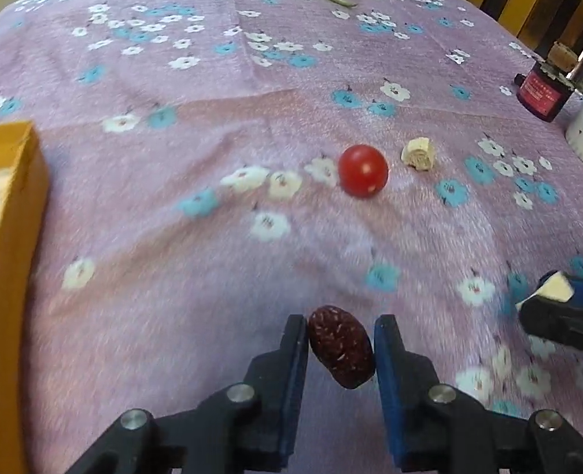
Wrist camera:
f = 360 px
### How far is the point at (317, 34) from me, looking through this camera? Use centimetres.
33.0 centimeters

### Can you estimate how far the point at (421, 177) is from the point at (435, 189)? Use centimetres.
1.2 centimeters

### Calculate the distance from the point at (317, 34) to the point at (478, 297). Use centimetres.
30.2 centimeters

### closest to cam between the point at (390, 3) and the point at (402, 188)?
the point at (402, 188)

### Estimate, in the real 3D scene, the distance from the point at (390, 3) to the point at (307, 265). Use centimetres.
47.8 centimeters

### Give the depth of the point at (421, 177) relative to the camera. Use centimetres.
22.3 centimeters

